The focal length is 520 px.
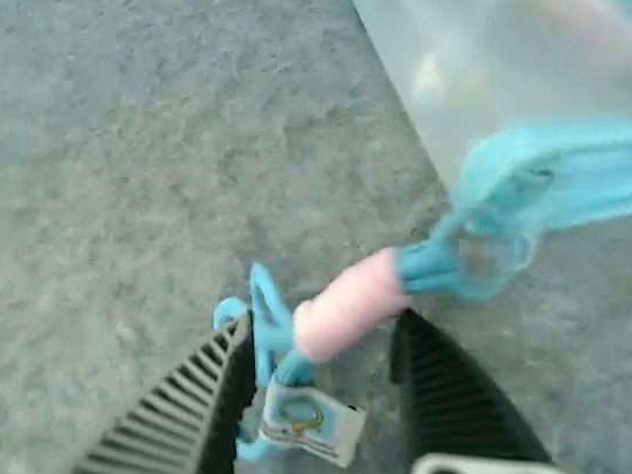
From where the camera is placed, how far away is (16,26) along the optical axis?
0.956ft

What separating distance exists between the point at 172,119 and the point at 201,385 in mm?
168

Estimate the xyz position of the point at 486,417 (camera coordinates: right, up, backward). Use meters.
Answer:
(0.029, -0.031, -0.089)

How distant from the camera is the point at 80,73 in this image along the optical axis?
0.265 meters

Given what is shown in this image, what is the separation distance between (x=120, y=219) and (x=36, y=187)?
48mm

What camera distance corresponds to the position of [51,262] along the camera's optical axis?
8.55 inches

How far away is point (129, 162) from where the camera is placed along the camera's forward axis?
0.765 ft

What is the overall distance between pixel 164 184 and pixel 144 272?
0.040 meters

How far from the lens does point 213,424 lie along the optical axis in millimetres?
89

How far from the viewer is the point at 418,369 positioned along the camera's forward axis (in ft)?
0.344

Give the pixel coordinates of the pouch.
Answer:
(496, 65)

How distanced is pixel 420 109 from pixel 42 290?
0.562ft

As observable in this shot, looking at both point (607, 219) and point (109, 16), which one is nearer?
point (607, 219)

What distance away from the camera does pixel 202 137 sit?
231 mm

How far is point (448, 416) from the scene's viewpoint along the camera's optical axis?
90 millimetres

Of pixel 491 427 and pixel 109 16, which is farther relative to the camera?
pixel 109 16

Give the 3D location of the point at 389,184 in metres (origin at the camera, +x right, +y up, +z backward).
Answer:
(0.029, 0.020, -0.206)
